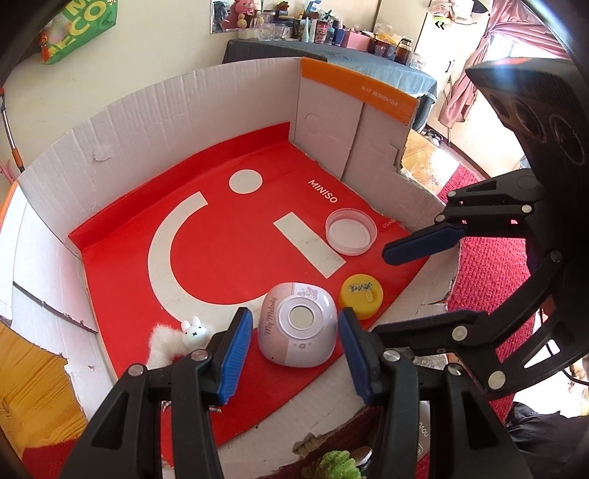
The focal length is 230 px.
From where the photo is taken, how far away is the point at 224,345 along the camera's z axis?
8.6cm

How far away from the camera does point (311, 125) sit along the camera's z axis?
0.21 metres

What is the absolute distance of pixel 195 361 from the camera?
73 mm

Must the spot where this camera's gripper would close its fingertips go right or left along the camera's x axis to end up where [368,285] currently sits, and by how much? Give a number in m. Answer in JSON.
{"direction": "right", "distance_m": 0.049}

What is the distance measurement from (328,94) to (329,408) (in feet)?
0.78

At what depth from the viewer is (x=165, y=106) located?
12.8 centimetres

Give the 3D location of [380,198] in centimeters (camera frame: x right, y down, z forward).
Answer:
(7.9, -5.3, 19.5)

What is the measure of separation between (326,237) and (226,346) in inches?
4.72

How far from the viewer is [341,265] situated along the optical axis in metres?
0.17

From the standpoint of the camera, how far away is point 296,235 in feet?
0.59

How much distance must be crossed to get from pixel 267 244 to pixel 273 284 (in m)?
0.03

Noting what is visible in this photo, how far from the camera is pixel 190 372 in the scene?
0.216ft

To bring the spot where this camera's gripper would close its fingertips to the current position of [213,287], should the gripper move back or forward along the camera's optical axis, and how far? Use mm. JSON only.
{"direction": "forward", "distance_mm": 20}

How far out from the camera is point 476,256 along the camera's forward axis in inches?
7.78

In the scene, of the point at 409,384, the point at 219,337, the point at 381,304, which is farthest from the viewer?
the point at 381,304

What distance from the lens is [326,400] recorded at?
0.326 ft

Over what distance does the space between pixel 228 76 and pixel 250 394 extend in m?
0.24

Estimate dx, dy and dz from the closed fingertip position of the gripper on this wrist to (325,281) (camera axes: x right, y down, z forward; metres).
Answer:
(0.022, -0.017, 0.030)

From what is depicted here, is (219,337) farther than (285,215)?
No

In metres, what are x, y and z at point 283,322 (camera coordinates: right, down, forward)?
(-0.006, 0.036, 0.117)

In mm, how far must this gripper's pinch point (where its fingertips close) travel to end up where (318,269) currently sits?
46

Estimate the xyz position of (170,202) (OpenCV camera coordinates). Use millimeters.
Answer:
(-115, -49, 182)

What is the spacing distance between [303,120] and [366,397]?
0.25 m

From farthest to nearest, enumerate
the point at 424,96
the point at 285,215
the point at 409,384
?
the point at 424,96 → the point at 285,215 → the point at 409,384

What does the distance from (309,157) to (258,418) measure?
24.3 centimetres

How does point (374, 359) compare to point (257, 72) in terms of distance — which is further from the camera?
point (257, 72)

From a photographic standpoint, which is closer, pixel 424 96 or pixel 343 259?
pixel 343 259
